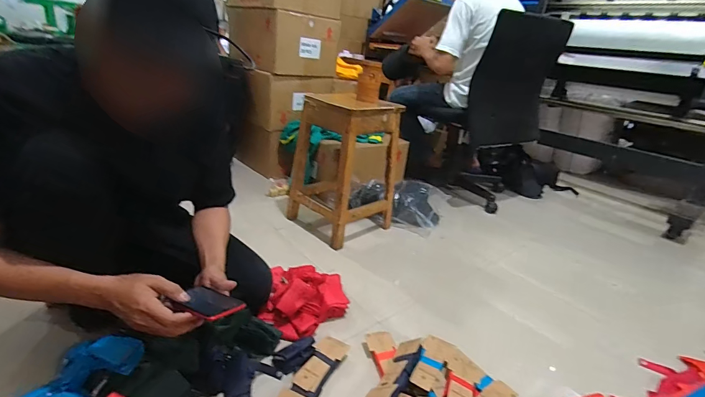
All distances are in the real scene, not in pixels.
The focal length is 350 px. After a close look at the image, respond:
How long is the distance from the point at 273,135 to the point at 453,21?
1.039 metres

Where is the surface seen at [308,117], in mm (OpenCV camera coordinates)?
(-166, -308, 1333)

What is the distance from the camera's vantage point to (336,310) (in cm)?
95.6

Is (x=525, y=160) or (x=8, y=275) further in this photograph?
(x=525, y=160)

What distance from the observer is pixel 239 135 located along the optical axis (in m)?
1.903

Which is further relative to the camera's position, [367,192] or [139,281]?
[367,192]

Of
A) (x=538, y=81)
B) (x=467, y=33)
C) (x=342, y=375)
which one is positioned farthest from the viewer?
(x=538, y=81)

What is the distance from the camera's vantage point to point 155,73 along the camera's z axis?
71.1cm

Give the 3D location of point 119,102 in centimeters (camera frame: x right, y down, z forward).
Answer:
(-45.8, -18.8, 69.1)

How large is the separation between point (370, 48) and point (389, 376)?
218.6cm

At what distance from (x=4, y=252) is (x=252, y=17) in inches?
63.87

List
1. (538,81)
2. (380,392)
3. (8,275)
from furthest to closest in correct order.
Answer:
(538,81) > (380,392) > (8,275)

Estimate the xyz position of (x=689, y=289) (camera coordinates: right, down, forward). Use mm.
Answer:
(1626, 440, 1697)

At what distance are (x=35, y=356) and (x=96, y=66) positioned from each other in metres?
0.701

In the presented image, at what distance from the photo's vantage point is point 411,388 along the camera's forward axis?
0.766m

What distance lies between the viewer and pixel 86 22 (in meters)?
0.580

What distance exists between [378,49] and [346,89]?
1.988ft

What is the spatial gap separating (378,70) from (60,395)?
6.870 feet

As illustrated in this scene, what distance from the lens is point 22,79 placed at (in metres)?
0.608

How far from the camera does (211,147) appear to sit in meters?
0.903

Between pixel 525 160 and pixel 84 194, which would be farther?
pixel 525 160

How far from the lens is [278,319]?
0.895 meters

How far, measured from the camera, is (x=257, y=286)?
924mm
